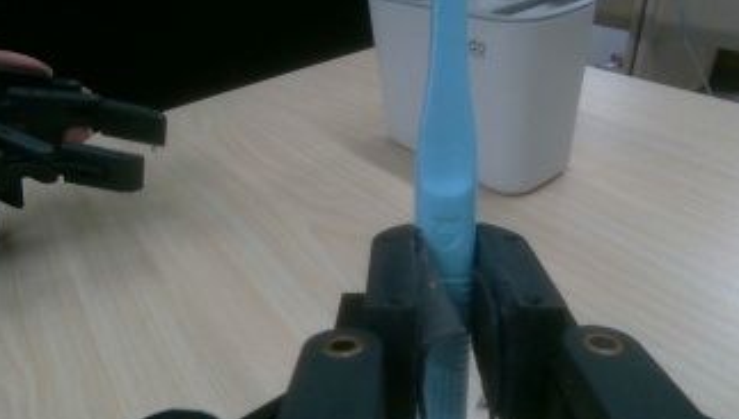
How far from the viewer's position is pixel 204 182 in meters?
0.382

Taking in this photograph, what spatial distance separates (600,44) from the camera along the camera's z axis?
1669mm

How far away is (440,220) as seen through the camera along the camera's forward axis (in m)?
0.081

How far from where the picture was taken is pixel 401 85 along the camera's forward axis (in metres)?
0.357

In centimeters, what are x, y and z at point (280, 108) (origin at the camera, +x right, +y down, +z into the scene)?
(-8.4, -9.6, 48.5)

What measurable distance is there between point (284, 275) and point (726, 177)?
291 millimetres

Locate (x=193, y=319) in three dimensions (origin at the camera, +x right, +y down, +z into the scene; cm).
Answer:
(-9.1, 5.7, 26.2)

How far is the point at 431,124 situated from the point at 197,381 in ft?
0.644

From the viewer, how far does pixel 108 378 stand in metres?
0.235

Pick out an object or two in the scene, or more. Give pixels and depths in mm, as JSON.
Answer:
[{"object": "holder", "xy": [483, 74], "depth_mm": 285}, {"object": "toothbrush", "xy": [447, 188], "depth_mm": 80}]

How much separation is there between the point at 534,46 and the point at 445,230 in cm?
21.7

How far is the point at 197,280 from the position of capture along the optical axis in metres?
0.287

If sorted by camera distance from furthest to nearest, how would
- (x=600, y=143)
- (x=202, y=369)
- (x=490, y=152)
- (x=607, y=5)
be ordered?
(x=607, y=5) > (x=600, y=143) > (x=490, y=152) > (x=202, y=369)

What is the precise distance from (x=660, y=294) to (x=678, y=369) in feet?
0.152

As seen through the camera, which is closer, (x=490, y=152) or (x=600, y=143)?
(x=490, y=152)

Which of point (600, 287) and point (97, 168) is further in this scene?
point (97, 168)

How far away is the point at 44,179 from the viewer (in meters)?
0.280

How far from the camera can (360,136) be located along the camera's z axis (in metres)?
0.420
